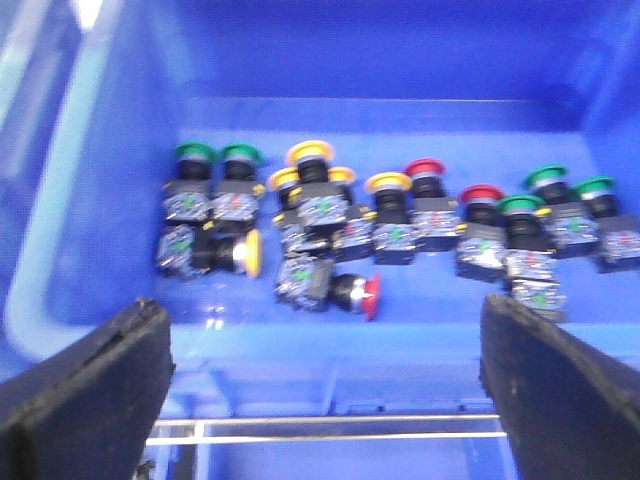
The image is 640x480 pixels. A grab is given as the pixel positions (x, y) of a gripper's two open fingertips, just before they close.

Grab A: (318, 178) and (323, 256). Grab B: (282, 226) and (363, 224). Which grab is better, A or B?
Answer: B

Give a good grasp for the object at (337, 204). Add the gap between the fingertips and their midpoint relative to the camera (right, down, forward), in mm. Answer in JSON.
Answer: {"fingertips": [[283, 218], [357, 213]], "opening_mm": 59, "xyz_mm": [0, -1, 391]}

